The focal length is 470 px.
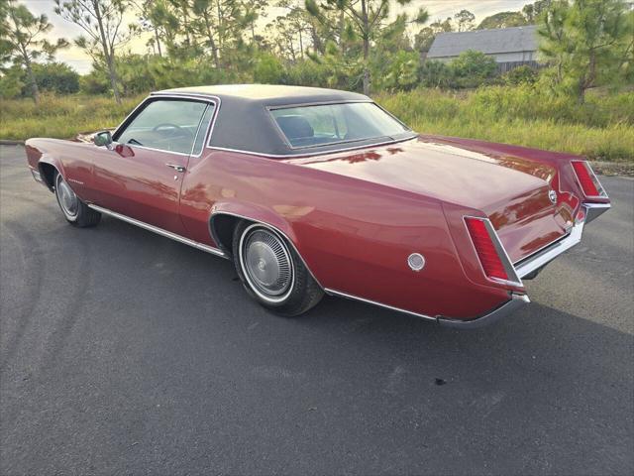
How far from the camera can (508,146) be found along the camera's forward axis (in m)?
3.30

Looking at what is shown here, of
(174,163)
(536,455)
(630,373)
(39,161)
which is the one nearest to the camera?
(536,455)

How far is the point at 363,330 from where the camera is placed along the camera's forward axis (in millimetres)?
2805

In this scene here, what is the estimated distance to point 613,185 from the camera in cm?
614

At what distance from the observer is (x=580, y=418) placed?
2.05m

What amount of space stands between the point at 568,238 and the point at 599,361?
0.66 metres

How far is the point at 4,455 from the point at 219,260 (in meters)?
2.21

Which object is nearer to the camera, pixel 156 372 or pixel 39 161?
pixel 156 372

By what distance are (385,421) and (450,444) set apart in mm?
285

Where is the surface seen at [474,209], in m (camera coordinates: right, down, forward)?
(0.69, -0.12, 2.05)

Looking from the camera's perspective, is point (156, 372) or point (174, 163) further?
point (174, 163)

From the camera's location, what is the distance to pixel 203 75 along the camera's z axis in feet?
57.5

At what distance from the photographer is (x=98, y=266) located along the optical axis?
3857mm

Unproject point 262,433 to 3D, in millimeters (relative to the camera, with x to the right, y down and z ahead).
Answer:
(-238, 846, 2012)

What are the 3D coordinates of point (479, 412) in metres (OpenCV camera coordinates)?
(0.74, 0.79, 2.11)

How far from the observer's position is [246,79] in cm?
1919

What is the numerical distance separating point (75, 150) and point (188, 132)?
1603mm

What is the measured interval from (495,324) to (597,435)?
94cm

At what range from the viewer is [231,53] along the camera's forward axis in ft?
59.8

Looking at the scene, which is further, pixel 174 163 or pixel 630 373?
pixel 174 163

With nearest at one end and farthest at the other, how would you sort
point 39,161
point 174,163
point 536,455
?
1. point 536,455
2. point 174,163
3. point 39,161

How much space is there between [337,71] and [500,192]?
41.3 feet

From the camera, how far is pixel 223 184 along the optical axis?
2.92 metres
